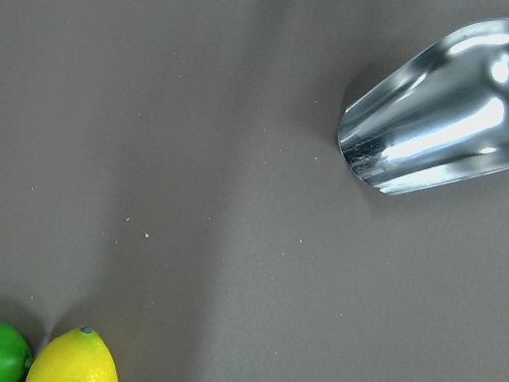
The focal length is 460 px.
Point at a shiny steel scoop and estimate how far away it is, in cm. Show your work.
Position in the image: (439, 123)
Edges: (421, 53), (451, 182)
Span in the image = sqrt((451 - 421)^2 + (182 - 53)^2) = 132 px
Physical span: about 9.4 cm
Depth = focal length * physical span / span in the image = 460 * 9.4 / 132 = 32.8 cm
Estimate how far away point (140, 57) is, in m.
0.366
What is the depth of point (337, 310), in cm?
34.7
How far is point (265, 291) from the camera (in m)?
0.353
